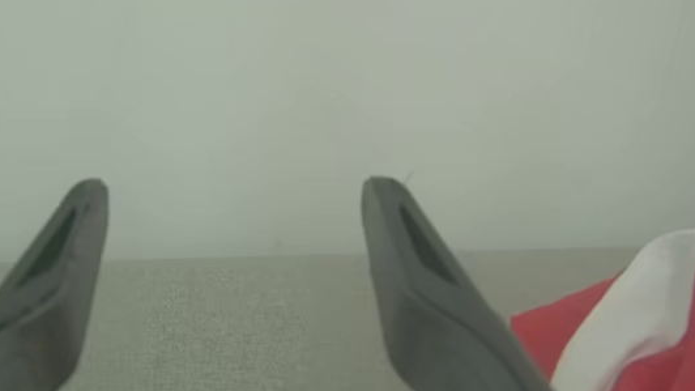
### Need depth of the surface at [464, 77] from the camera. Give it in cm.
Estimated at 60.8 centimeters.

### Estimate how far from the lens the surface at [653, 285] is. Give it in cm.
The surface at [653, 285] sits about 26.5 centimeters away.

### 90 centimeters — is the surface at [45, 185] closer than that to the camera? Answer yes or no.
Yes

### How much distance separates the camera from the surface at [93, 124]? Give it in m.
Its depth is about 0.517 meters.

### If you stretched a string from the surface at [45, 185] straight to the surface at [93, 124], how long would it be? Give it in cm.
About 7.1 centimeters apart.

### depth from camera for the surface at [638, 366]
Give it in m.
That's 0.243 meters.

